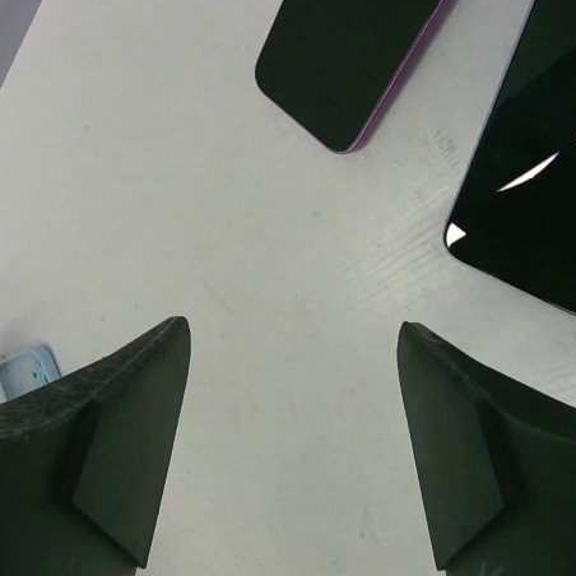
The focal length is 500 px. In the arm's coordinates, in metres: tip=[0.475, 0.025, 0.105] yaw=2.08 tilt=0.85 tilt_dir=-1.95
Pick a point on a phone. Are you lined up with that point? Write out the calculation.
Phone: pixel (349, 24)
Going straight down, the gripper lands at: (421, 268)
Gap right in the image ≈ -0.037 m
Gap up in the image ≈ 0.104 m
Image right, in the arm's axes = (cos(yaw), sin(yaw)) = (cos(2.08), sin(2.08)) = (-0.487, 0.873)
Image up, in the arm's axes = (-sin(yaw), cos(yaw)) = (-0.873, -0.487)
Move = gap right · image right + gap up · image up = -0.037 · (-0.487, 0.873) + 0.104 · (-0.873, -0.487) = (-0.073, -0.083) m
Target = tip + move = (0.475, 0.025) + (-0.073, -0.083) = (0.402, -0.058) m
Length of the move = √((-0.073)² + (-0.083)²) = 0.111 m
Lined up (within 0.02 m)? 0.111 ≥ 0.02, so no
